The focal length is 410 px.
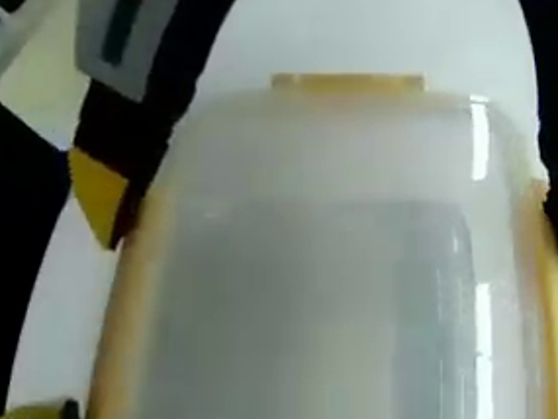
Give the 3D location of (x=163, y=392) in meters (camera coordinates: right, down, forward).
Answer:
(-0.058, 0.087, 0.180)

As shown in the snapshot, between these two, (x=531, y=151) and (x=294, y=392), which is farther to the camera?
(x=531, y=151)

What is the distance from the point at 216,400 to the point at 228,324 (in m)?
0.04

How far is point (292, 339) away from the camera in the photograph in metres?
0.18

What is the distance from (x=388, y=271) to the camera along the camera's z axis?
0.19m

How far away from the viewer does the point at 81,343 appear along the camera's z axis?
0.20 meters

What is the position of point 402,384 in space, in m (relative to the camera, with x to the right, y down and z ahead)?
(0.053, 0.077, 0.163)

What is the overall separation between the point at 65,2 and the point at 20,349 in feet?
9.37

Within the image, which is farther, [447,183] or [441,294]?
[447,183]

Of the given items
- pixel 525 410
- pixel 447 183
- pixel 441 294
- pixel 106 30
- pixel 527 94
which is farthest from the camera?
pixel 527 94

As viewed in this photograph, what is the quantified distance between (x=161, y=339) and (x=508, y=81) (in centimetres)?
27.2

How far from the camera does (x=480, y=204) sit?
20.1 cm

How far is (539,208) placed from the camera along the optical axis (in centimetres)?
11.3

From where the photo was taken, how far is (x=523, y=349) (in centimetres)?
15.8

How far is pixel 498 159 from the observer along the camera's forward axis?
0.21 meters

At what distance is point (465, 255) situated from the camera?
18.8cm

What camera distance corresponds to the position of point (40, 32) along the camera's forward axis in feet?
6.88

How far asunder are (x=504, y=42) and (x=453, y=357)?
24.5cm

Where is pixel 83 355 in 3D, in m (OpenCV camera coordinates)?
(-0.109, 0.077, 0.198)

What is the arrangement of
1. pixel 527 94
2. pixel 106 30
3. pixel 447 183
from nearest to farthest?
pixel 106 30 → pixel 447 183 → pixel 527 94

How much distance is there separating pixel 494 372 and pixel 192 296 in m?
0.15

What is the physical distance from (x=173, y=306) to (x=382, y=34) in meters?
0.24

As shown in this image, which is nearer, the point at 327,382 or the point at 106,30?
the point at 106,30
